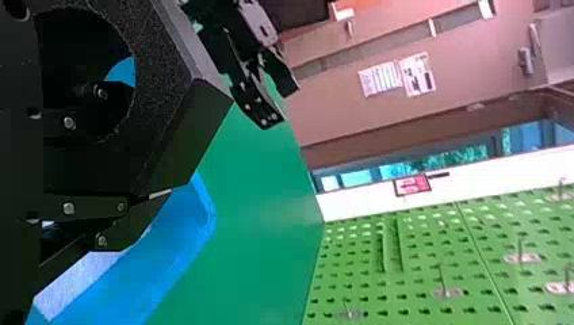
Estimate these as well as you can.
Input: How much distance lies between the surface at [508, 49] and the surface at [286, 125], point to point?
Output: 6.2 feet
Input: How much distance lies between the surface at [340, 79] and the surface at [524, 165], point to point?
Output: 4.7 feet
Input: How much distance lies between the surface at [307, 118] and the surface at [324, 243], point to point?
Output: 5.2 feet
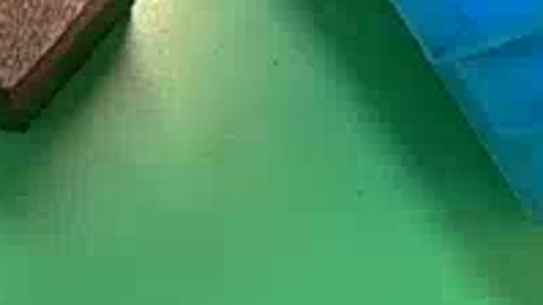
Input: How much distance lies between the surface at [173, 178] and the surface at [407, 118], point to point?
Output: 0.3 feet
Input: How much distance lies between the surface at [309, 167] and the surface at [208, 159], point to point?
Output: 0.1 feet
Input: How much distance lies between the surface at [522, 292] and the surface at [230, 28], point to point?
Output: 0.5 feet
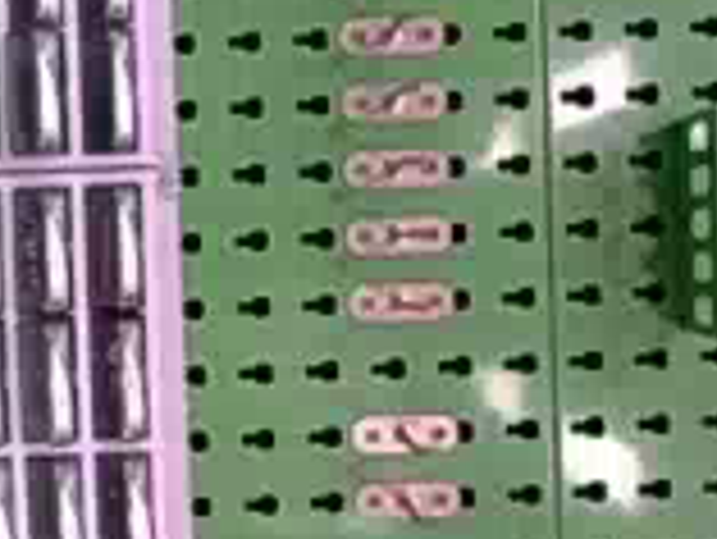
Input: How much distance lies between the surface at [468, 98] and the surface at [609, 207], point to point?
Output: 0.4 feet
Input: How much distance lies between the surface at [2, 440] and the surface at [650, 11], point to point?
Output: 1.8 feet
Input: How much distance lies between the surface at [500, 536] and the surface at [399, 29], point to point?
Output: 1.3 feet
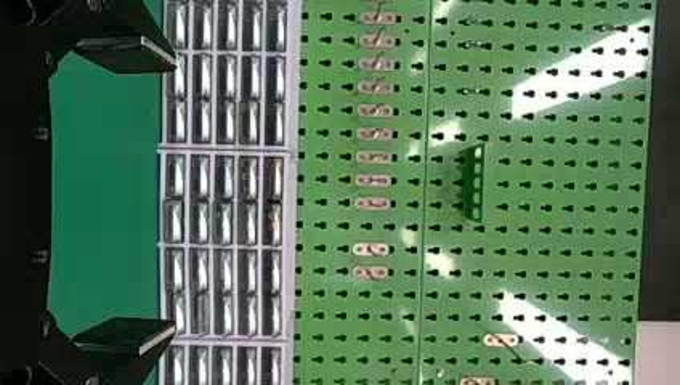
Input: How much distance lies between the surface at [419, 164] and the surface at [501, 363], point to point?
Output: 1.6 feet
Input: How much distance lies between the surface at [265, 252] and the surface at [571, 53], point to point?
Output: 2.5 feet
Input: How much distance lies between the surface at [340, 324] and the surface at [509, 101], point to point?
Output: 2.0 feet
